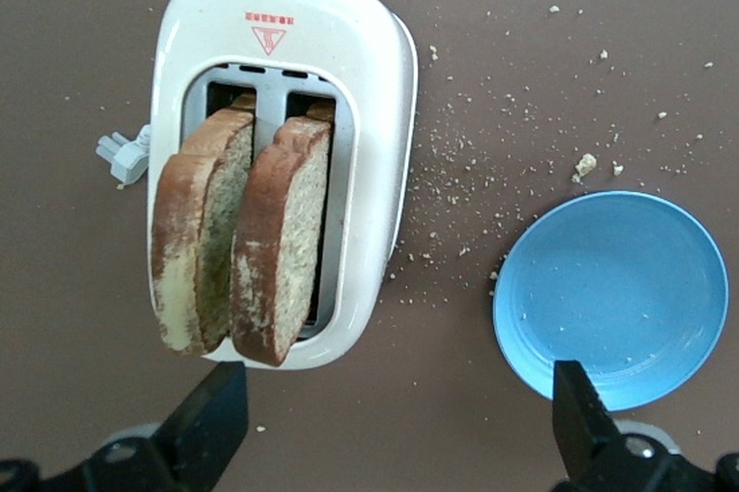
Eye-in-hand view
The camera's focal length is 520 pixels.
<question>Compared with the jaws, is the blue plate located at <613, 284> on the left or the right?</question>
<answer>right</answer>
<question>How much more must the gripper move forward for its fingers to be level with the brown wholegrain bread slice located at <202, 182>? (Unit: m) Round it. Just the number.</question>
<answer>0.05</answer>
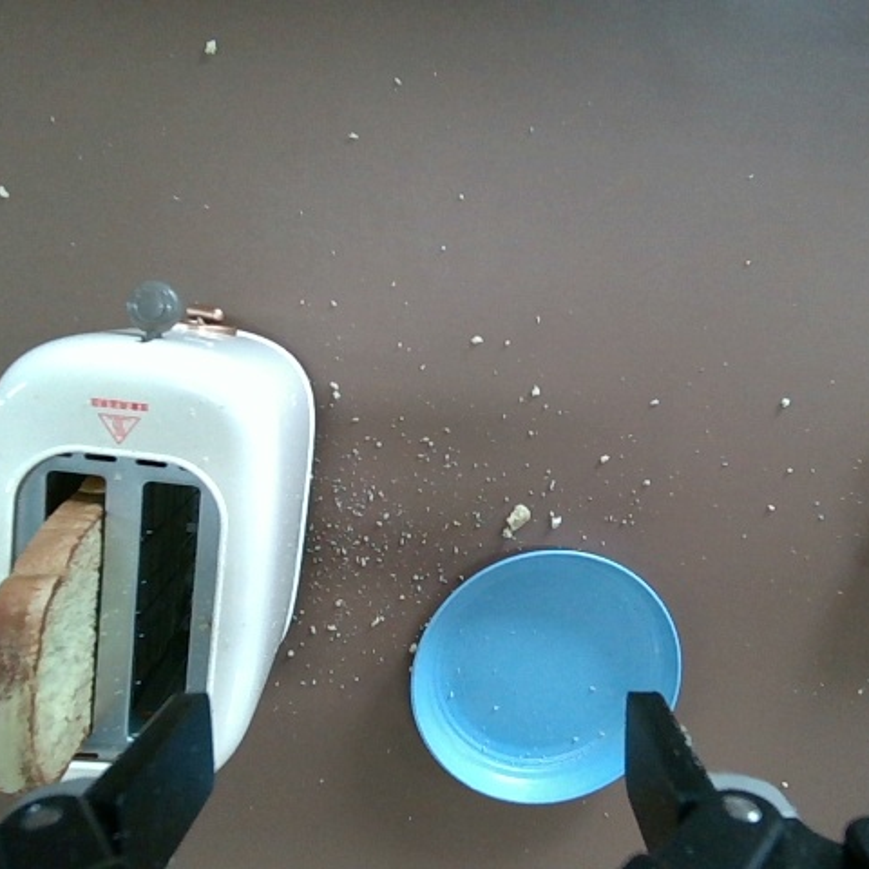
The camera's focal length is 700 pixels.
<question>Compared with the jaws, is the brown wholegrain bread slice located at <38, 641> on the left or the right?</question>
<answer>left</answer>
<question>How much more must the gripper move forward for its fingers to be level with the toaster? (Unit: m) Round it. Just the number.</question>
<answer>0.15</answer>
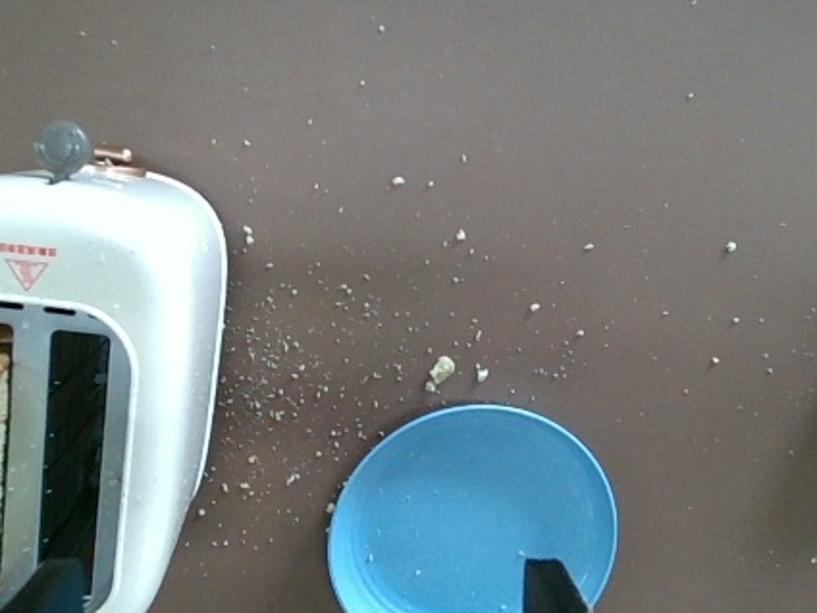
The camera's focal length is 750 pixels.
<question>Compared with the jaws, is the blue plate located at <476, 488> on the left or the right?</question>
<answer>right</answer>
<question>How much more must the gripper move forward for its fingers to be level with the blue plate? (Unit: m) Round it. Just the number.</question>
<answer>0.34</answer>
